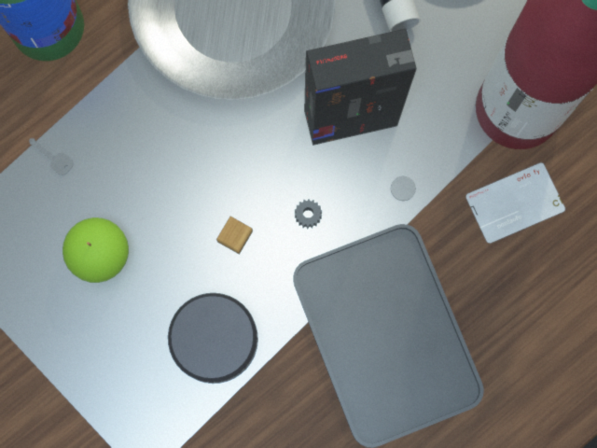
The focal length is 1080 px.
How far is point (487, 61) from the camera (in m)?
1.11
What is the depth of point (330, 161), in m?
1.09
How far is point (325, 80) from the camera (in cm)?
92.0
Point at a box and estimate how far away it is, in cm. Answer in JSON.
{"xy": [357, 86], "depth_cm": 93.3}
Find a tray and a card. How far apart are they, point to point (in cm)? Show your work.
Tray: at (387, 335), depth ≈ 105.4 cm
Card: at (515, 203), depth ≈ 108.2 cm
Offset in the image plane ≈ 18.3 cm
Depth offset = 108.2 − 105.4 = 2.8 cm
Distance = √(offset in the image plane² + depth offset²) = √(18.3² + 2.8²) = 18.5 cm
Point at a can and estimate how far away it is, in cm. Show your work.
Position in the image: (213, 338)
Edges: (213, 293), (213, 383)
Span in pixels = 383 − 293 = 90 px
True span ≈ 8.4 cm
Depth = focal length × true span / span in pixels = 1080 × 8.4 / 90 = 100.8 cm
